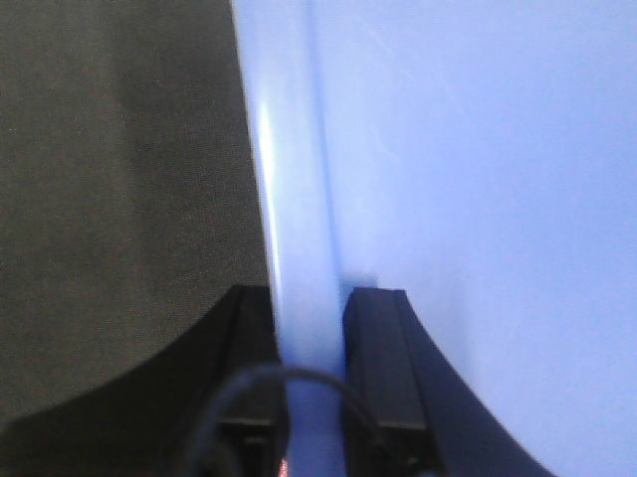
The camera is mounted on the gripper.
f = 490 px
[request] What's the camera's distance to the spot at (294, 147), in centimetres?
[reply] Maybe 10.4 cm.
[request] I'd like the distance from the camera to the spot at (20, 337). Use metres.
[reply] Its depth is about 0.317 m.
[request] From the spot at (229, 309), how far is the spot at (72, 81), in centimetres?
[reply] Approximately 31.2 cm.
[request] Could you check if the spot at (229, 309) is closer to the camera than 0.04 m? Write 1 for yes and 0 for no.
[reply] 0
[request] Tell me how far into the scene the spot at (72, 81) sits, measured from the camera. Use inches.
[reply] It's roughly 13.7 in from the lens.
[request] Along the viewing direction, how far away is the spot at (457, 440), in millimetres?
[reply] It's 64 mm away.
